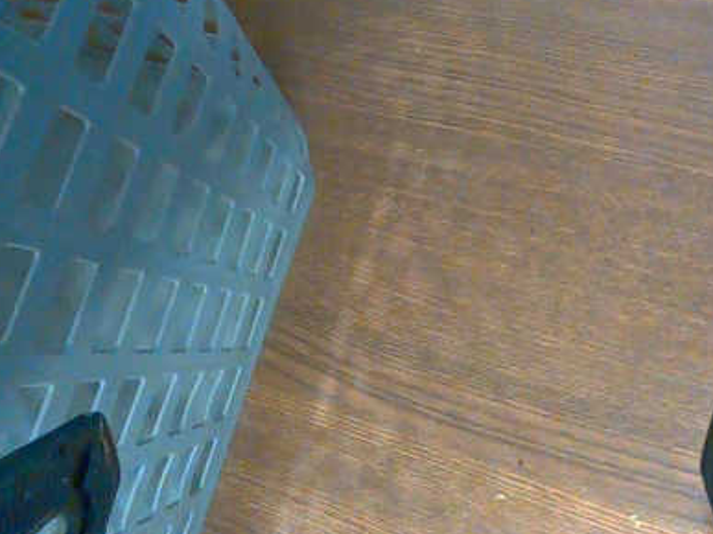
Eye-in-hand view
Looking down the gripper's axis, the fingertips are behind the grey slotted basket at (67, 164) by 7.8 cm.
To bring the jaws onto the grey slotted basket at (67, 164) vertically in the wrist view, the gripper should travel 1.9 cm up.
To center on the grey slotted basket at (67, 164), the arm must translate left.
